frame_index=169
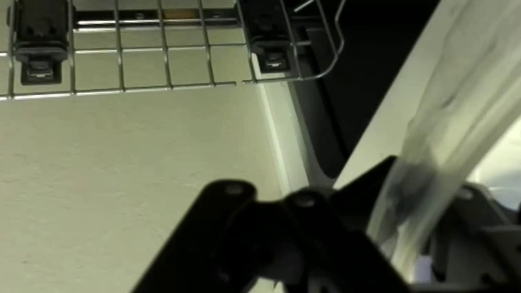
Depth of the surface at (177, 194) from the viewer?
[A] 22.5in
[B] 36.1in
[A] 22.5in
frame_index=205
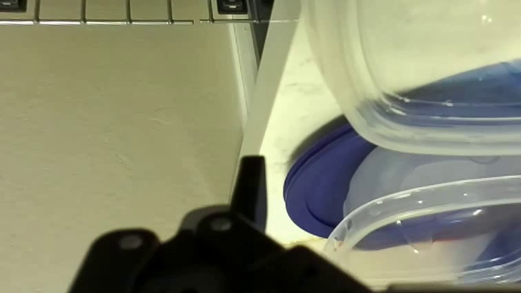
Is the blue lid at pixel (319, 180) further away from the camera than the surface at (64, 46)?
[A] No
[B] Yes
[A] No
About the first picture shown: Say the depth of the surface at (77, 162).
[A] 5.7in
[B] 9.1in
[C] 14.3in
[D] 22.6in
[D] 22.6in
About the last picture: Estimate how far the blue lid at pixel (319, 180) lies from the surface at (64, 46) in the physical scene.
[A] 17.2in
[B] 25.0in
[A] 17.2in
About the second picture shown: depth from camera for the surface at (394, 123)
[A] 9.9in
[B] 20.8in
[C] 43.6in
[A] 9.9in
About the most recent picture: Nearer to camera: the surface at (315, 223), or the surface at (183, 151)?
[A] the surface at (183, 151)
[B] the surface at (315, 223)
[B] the surface at (315, 223)
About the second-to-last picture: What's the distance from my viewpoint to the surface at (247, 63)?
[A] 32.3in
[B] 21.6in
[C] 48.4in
[B] 21.6in
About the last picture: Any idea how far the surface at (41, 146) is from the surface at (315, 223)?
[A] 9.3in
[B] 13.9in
[B] 13.9in
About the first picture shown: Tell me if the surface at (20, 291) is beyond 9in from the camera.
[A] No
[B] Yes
[B] Yes
